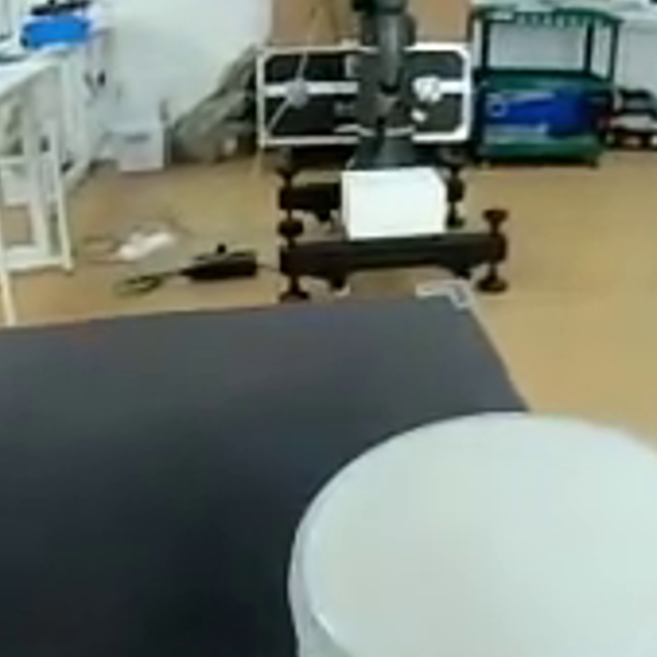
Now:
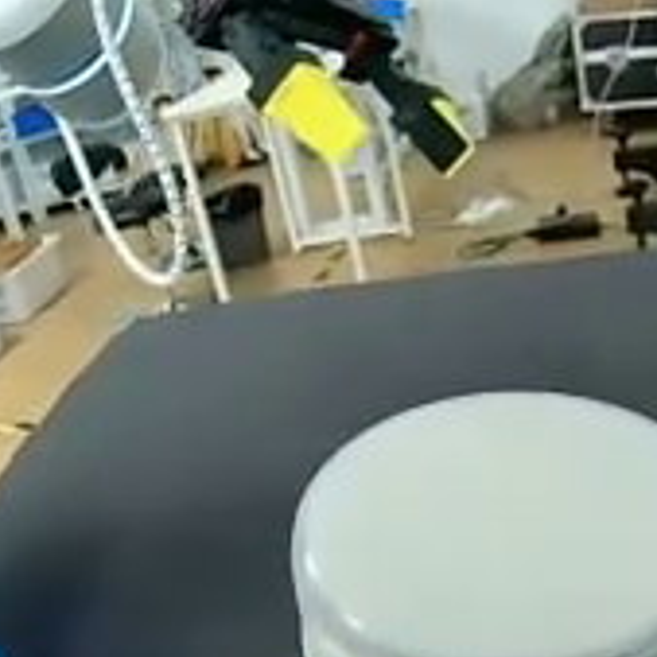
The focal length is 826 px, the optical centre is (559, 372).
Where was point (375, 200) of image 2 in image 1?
[39, 230]
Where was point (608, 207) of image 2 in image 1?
[266, 247]
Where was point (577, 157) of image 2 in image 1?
[244, 193]
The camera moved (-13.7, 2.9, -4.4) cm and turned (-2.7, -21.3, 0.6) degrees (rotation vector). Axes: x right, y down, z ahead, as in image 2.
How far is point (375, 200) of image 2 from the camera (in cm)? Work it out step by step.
In image 1: (39, 230)
Lens distortion: too large to triangulate
Depth ≈ 290.1 cm
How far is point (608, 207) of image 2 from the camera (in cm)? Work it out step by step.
In image 1: (266, 247)
Lens distortion: too large to triangulate
Depth ≈ 282.6 cm
